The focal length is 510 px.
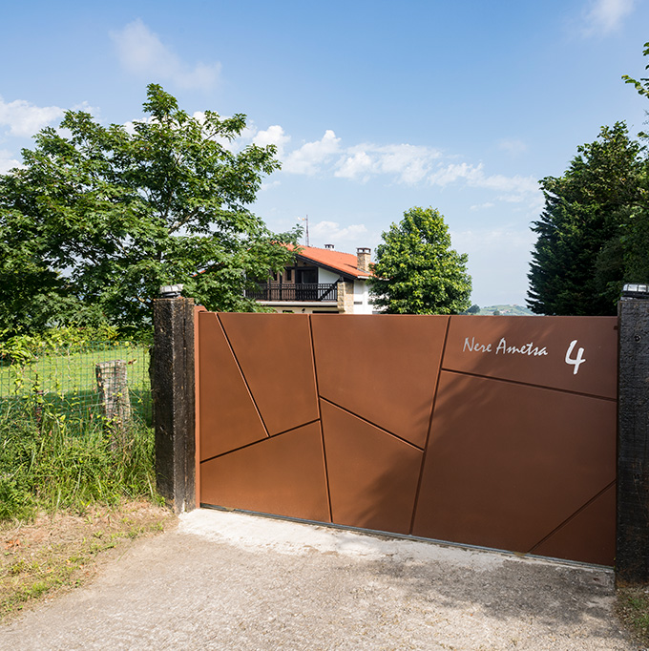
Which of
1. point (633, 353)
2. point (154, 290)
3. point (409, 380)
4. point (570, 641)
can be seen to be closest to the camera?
point (570, 641)

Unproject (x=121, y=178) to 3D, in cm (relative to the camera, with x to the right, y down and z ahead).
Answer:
(-324, -234, 807)

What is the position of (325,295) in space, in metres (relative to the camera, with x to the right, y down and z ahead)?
(0.09, -1.90, 32.03)

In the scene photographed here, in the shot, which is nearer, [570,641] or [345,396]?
[570,641]

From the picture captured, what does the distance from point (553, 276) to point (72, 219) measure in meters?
24.1

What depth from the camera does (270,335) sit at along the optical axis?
4.43 m

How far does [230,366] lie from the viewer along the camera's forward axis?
4.60 metres

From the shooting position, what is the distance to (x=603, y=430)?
11.4ft

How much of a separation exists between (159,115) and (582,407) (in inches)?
308

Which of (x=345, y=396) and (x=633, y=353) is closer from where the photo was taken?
(x=633, y=353)

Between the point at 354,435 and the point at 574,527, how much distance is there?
5.58 feet

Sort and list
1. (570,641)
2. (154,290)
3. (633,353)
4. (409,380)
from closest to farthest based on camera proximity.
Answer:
(570,641) → (633,353) → (409,380) → (154,290)

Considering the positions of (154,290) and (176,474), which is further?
(154,290)

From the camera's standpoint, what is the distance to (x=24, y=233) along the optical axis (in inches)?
289

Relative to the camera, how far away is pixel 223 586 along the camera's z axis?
3285 mm

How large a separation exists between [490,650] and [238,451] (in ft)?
8.61

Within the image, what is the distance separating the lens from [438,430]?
12.7ft

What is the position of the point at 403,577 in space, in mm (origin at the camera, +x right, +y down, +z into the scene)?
(524, 1674, 3365)

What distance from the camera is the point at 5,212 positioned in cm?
703

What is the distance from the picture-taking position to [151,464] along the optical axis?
471 centimetres

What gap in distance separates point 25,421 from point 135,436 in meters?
0.93

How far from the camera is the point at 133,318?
7.41 meters

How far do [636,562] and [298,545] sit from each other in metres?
2.29
